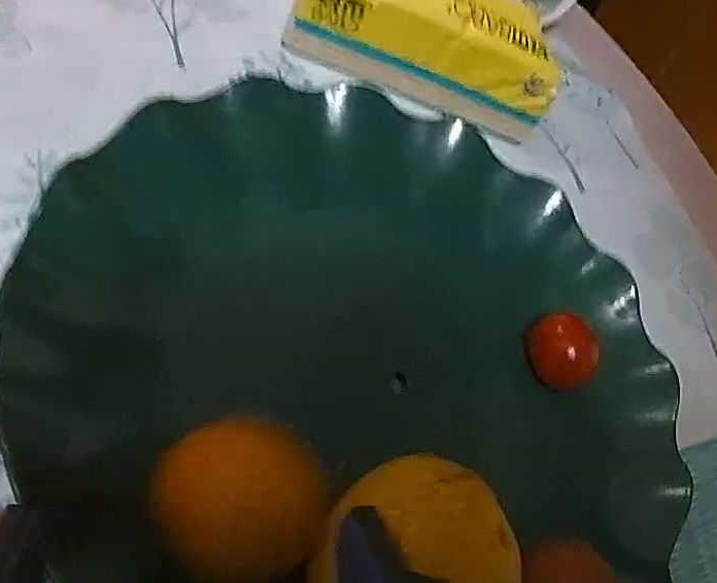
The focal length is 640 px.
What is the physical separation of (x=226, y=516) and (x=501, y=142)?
263 millimetres

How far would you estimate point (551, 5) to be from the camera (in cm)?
43.4

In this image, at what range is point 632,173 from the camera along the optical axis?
386 millimetres

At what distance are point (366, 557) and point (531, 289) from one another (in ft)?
0.57

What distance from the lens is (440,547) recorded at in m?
0.13

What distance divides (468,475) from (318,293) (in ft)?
0.29

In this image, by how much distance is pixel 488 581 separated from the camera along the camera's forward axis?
13.1 centimetres

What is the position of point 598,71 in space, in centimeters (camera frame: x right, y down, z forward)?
(20.4, -17.8, 47.2)

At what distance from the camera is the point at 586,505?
0.21 metres

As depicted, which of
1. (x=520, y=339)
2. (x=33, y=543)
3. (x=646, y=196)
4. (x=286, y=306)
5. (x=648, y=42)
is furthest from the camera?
(x=648, y=42)

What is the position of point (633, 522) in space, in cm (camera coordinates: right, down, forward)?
(10.5, 7.8, 20.6)

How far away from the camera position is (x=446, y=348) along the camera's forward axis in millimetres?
223

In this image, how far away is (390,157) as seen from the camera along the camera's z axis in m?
0.26

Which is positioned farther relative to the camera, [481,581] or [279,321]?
[279,321]

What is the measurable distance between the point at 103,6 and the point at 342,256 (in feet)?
0.60

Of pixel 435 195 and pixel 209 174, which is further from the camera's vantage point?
pixel 435 195

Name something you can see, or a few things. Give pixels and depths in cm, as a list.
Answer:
- rounder orange [239,503]: 13.1 cm

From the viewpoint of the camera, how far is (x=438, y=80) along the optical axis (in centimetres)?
31.0
